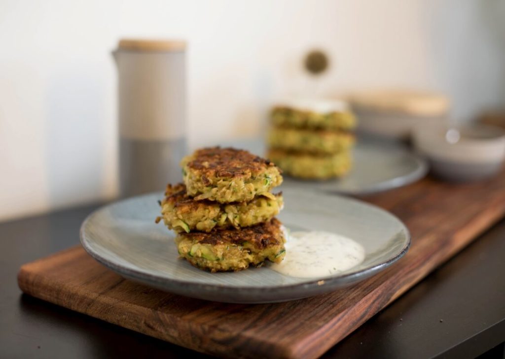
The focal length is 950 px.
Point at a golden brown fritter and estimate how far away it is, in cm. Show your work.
Pixel: (213, 212)
Edges: (161, 211), (279, 211)
Span in the image = 279 - 161 = 118 px
Real span ~ 8.2 cm
Distance from the camera = focal length * real span / span in the image = 950 * 8.2 / 118 = 66.0 cm
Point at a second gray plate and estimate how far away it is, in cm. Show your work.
Pixel: (364, 170)
Edges: (222, 145), (426, 170)
Span in the image = sqrt((426 - 222)**2 + (170 - 145)**2) = 206 px
Real span ~ 19.9 cm
Distance from the camera = focal length * real span / span in the image = 950 * 19.9 / 206 = 91.8 cm
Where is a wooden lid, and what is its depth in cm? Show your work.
Pixel: (401, 102)
Edges: (348, 98), (449, 105)
Span in the image = sqrt((449 - 348)**2 + (105 - 98)**2) = 101 px
Real span ~ 11.4 cm
Distance from the camera = focal length * real span / span in the image = 950 * 11.4 / 101 = 107.2 cm
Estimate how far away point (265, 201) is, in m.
0.67
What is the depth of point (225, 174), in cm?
65.6
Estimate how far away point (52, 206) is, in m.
0.84
